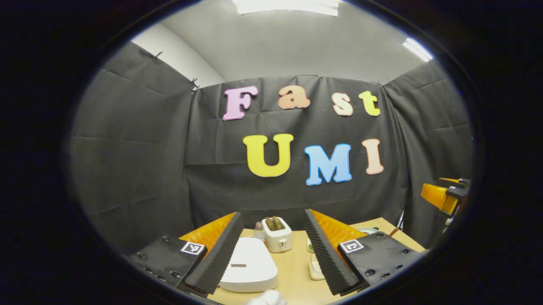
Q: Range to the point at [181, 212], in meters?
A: About 0.817 meters
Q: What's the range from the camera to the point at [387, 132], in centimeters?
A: About 88.3 centimeters
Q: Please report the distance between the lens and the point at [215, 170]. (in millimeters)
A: About 1005 millimeters
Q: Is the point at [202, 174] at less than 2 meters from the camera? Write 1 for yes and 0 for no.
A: 1
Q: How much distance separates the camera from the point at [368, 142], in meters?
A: About 0.894 meters
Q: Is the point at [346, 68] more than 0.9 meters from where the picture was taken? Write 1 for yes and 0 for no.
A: 1
